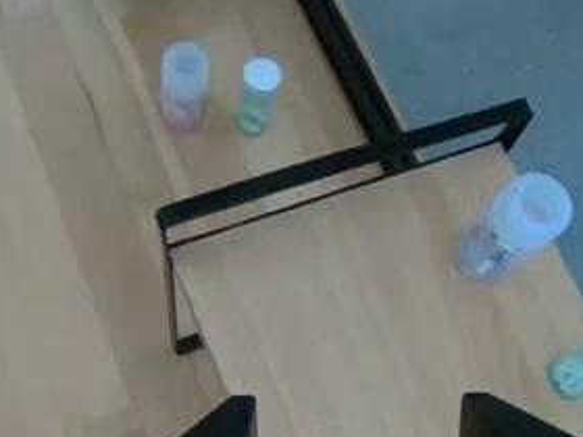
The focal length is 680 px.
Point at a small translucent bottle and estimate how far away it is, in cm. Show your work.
Pixel: (523, 223)
Edges: (489, 206), (536, 253)
Size in pixels = sqrt((536 - 489)**2 + (253 - 206)**2) = 66 px
True size ~ 3.0 cm
Depth = focal length * true size / size in pixels = 680 * 3.0 / 66 = 30.9 cm
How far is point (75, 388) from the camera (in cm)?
44.5
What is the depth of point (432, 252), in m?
0.353
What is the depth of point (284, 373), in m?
0.321
